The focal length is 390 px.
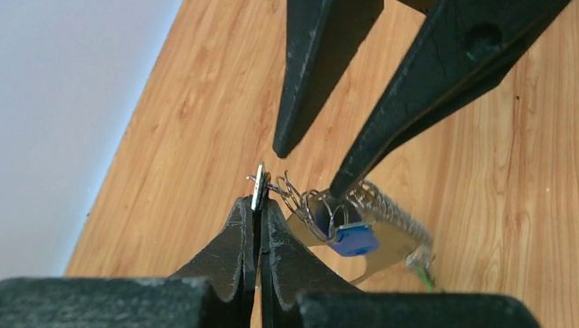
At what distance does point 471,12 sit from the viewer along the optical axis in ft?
0.301

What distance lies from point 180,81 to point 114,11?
20.4 cm

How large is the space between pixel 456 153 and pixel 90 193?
0.620 meters

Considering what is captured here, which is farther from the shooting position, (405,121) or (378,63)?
(378,63)

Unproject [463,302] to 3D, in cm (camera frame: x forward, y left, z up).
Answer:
(3.4, -1.5, -1.2)

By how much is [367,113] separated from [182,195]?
0.291 meters

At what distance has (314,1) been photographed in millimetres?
115

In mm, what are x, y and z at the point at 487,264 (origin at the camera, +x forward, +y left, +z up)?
(338, -167, -85)

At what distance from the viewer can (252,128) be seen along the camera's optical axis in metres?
0.549

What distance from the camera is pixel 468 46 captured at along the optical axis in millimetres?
98

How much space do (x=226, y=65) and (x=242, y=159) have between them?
0.659 ft

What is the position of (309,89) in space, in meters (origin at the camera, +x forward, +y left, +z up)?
(0.139, -0.007, 0.026)

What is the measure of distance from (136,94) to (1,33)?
0.254m

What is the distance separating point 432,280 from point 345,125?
20.1cm

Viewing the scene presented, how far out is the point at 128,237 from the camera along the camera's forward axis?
58.9 cm

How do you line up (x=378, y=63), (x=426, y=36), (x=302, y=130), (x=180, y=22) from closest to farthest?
(x=426, y=36)
(x=302, y=130)
(x=378, y=63)
(x=180, y=22)

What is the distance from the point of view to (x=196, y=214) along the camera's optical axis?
535mm

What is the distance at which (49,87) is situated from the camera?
0.630 meters

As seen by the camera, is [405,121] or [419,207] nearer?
[405,121]

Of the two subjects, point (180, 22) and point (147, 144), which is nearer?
point (147, 144)

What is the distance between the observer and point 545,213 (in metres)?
0.333

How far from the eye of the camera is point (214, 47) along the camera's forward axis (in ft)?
2.259

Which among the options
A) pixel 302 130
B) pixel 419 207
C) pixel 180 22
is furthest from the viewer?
pixel 180 22
